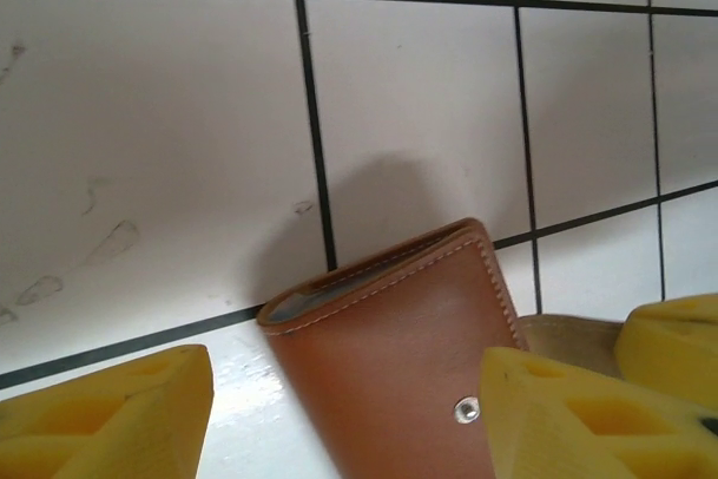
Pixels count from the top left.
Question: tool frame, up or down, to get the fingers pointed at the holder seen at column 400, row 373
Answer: Down.

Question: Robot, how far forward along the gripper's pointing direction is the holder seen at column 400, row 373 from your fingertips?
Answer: Roughly 31 millimetres.

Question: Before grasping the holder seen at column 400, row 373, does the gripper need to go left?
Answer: no

